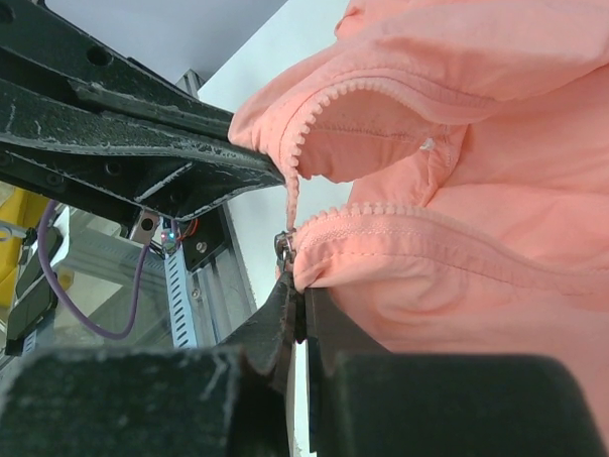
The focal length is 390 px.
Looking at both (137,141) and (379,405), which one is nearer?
(379,405)

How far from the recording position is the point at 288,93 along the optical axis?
0.432ft

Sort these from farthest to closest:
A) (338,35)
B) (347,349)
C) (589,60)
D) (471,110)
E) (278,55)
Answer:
1. (278,55)
2. (338,35)
3. (589,60)
4. (471,110)
5. (347,349)

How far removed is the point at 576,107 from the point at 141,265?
49.1 centimetres

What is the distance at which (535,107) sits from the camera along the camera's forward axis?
261 millimetres

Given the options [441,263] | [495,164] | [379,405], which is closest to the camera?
[379,405]

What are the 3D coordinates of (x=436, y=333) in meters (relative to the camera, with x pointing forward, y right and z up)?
(0.141, 0.048, -0.038)

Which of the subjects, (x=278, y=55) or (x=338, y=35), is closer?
(x=338, y=35)

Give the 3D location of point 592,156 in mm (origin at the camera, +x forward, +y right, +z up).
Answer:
(239, 177, 44)

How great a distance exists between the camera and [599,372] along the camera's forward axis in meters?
0.18

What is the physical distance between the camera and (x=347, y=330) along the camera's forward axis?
89 millimetres

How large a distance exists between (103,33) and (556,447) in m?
0.75

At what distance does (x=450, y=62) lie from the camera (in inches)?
6.26

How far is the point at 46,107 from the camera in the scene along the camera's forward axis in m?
0.14

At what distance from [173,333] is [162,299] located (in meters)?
0.06

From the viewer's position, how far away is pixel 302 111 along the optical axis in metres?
0.13

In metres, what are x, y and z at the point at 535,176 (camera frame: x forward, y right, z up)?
(0.252, 0.150, 0.034)

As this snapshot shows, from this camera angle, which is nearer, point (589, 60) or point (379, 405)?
point (379, 405)

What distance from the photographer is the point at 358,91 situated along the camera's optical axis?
0.14m

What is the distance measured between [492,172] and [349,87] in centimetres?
18.2

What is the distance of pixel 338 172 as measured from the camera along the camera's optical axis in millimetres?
160

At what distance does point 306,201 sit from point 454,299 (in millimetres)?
279
